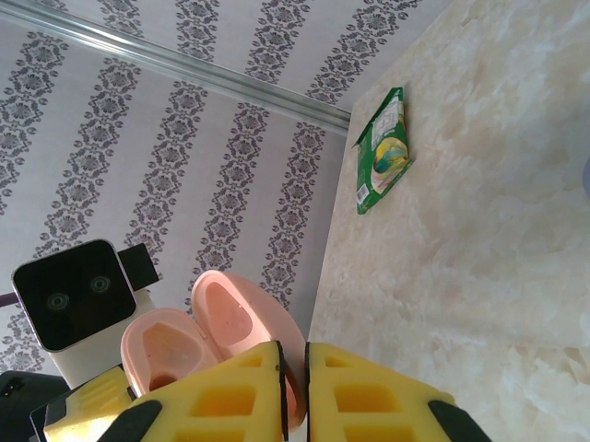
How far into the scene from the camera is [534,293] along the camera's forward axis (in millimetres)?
260

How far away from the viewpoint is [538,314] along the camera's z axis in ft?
0.826

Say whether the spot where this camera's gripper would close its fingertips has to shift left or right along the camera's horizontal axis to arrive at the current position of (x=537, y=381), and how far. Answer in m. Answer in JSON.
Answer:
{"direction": "right", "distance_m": 0.162}

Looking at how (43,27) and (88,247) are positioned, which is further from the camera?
(43,27)

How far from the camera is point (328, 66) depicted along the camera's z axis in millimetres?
670

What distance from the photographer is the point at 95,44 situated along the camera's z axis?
0.697 metres

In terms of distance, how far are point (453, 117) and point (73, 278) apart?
1.323 feet

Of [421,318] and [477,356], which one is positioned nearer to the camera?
[477,356]

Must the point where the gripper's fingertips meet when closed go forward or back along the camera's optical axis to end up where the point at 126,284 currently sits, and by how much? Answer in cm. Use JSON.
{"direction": "forward", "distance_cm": 8.1}

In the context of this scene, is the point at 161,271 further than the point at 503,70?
Yes

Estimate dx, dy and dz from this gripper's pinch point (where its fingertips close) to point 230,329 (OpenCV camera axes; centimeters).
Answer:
(-2.0, -0.5, 1.3)

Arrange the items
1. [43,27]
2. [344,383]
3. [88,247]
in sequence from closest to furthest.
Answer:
[344,383], [88,247], [43,27]

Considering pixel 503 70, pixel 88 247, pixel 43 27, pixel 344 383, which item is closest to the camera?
pixel 344 383

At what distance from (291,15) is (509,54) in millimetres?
349

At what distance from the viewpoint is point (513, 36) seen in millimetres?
349

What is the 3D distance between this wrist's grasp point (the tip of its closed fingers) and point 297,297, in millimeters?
664

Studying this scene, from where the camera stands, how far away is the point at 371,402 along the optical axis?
0.235 ft

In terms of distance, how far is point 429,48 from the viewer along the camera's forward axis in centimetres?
51.2

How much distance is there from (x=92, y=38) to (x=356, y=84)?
0.517 m

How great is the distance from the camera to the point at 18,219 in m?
0.627

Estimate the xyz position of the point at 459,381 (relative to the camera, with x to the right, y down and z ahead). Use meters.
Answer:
(0.139, 0.133, 0.305)

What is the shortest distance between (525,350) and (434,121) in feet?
0.962

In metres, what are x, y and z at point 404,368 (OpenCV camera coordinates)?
(0.115, 0.153, 0.382)

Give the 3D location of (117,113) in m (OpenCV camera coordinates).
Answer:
(-0.345, -0.216, 0.700)

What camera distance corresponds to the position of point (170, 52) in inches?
28.27

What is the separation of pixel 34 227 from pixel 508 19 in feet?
2.486
